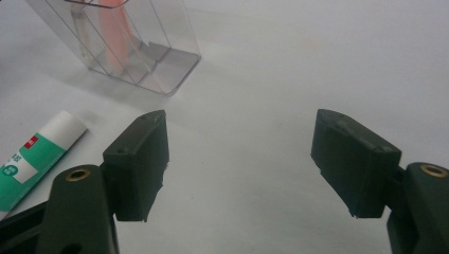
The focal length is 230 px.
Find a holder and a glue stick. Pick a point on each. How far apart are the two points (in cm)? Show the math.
Holder: pixel (131, 48), depth ≈ 16.8 cm
Glue stick: pixel (37, 159), depth ≈ 17.5 cm
Gap in the image plane ≈ 11.2 cm
Depth gap = 17.5 − 16.8 = 0.7 cm
Straight-line distance = √(gap in the image plane² + depth gap²) = √(11.2² + 0.7²) = 11.2 cm
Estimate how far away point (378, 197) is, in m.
0.073
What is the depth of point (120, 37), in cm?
16.4
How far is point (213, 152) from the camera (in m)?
0.171
